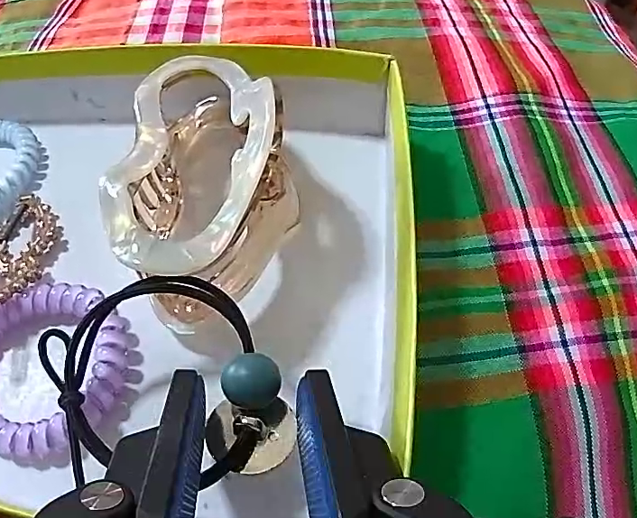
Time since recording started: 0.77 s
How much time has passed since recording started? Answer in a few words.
0.77 seconds
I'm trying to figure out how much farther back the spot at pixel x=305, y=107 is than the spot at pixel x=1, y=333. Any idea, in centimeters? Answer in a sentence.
The front-to-back separation from the spot at pixel x=1, y=333 back to the spot at pixel x=305, y=107 is 5.0 cm.
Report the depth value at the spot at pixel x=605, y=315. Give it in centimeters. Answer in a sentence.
From where the picture was taken, the spot at pixel x=605, y=315 is about 15.4 cm away.
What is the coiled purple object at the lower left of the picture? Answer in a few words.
A spiral hair tie
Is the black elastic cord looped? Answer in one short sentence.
Yes, the black cord is looped.
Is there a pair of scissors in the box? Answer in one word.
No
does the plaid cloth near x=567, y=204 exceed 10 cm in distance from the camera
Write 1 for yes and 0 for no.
1
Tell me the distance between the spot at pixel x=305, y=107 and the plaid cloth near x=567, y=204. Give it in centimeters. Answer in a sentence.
Between the spot at pixel x=305, y=107 and the plaid cloth near x=567, y=204, the distance is 9.9 cm.
